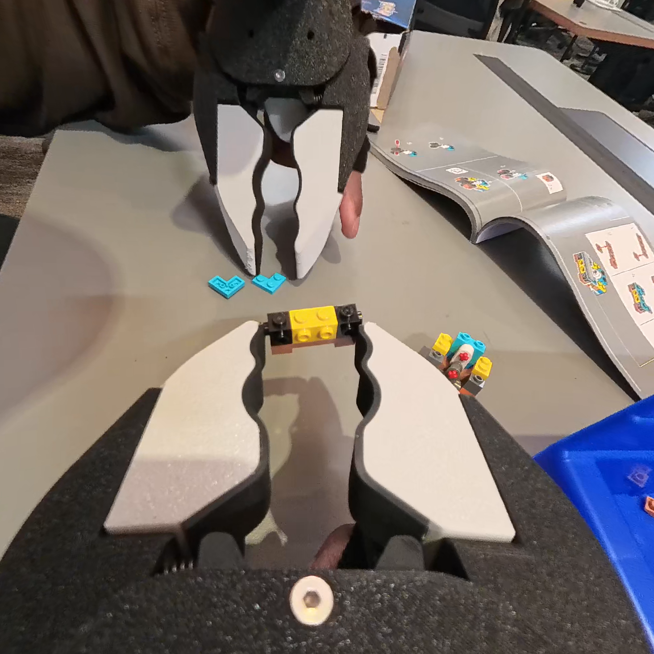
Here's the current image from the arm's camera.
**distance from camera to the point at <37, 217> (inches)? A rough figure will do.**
9

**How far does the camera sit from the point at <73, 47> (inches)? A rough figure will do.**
10

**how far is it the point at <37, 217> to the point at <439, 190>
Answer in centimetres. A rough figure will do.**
30

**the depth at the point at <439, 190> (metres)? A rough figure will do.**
0.32

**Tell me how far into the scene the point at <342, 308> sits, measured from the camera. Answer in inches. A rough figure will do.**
5

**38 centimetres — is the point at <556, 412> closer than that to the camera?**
yes

